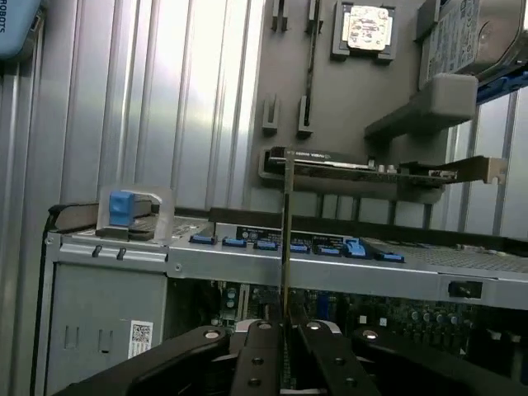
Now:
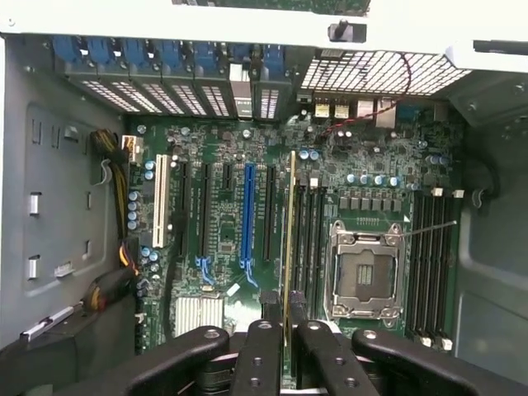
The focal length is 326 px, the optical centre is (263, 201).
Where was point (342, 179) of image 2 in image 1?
[406, 313]
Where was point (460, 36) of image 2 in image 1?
out of view
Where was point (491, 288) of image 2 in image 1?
out of view
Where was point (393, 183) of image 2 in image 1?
[454, 322]
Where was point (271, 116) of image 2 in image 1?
hidden
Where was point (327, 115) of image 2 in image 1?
hidden
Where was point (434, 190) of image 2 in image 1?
[493, 334]
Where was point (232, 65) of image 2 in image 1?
hidden
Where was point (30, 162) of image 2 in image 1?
hidden
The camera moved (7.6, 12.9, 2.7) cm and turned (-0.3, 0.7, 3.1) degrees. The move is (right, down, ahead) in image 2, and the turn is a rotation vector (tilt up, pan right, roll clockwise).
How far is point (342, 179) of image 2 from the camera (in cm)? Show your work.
In image 1: (406, 313)
Lens distortion: small
With the camera's turn undone = (406, 313) rotated by (0.3, -0.7, -3.1) degrees = (407, 303)
Disparity in y = 303 − 179 = 124 px
Pixels from centre = 303 − 201 = 102 px
Depth = (focal length × move down − pixels from centre × move ahead) / disparity = (326 × 12.9 − 102 × 2.7) / 124 = (4205.4 − 275.4) / 124 = 3930 / 124 = 31.7 cm
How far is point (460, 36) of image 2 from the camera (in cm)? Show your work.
In image 1: out of view, so can't triangulate
Depth by eye ≈ 17.8 cm
